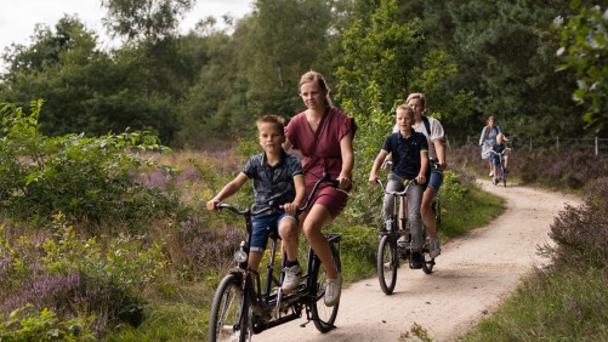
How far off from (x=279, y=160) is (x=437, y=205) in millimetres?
6829

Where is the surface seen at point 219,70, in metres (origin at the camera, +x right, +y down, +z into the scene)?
(-8.41, -9.90, 71.09)

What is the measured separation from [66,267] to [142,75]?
113 feet

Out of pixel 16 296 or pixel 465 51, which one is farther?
pixel 465 51

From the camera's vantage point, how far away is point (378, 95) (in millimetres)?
17943

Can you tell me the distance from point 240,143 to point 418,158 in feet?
27.2

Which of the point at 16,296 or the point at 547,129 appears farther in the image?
the point at 547,129

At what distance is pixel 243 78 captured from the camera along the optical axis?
199 feet

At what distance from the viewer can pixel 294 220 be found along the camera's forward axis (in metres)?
6.00

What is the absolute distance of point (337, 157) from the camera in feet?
21.9

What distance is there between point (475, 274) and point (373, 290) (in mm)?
1621

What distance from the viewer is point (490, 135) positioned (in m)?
23.0

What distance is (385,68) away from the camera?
72.7ft

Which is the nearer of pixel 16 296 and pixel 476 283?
pixel 16 296

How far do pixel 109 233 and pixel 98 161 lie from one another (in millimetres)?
1345

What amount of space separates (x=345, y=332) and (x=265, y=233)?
63.8 inches

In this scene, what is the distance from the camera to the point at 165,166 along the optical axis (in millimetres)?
10778

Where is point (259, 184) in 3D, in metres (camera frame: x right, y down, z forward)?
(-0.39, 0.12, 6.18)

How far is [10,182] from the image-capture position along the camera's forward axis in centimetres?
1047

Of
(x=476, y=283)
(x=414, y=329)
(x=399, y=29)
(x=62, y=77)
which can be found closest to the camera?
(x=414, y=329)

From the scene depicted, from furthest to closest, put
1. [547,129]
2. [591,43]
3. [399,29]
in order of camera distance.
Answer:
[547,129], [399,29], [591,43]

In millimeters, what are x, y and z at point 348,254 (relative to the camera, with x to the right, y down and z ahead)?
(650, 1207, 10509)

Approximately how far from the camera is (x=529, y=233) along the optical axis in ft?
43.9
